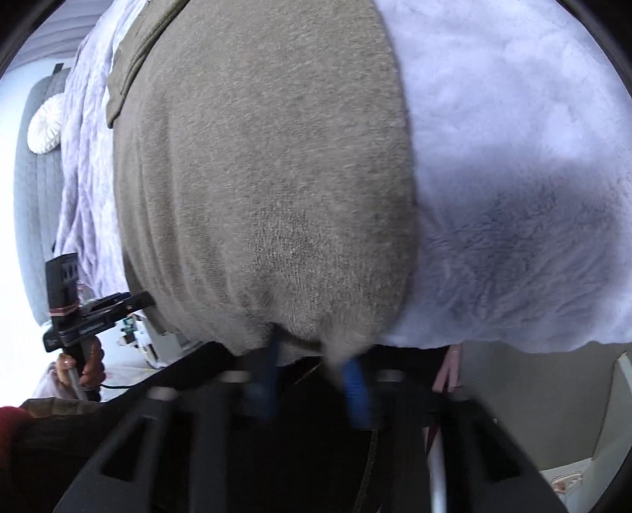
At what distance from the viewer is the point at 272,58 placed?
7.9 cm

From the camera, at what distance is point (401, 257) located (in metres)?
0.082

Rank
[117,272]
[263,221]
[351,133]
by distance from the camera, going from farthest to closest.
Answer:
[117,272]
[263,221]
[351,133]

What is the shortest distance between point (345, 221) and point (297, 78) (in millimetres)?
60

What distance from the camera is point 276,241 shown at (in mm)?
98

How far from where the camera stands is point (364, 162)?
75mm

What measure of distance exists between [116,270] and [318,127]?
549 millimetres

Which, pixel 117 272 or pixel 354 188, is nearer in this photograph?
pixel 354 188

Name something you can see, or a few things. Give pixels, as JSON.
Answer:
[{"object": "round white pleated cushion", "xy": [47, 123]}, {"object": "grey quilted headboard", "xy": [35, 197]}]

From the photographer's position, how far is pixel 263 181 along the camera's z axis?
95mm

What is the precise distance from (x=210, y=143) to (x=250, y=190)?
3.8 cm

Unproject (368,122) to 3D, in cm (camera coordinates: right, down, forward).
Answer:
(1.8, -4.5, 7.1)

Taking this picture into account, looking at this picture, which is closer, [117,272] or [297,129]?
[297,129]

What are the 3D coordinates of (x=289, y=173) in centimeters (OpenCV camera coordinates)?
(-1.0, -3.2, 8.9)

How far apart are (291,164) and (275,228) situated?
0.086 ft

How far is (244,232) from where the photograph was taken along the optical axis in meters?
0.106

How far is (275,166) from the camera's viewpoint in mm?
92

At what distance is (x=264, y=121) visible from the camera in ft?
0.289
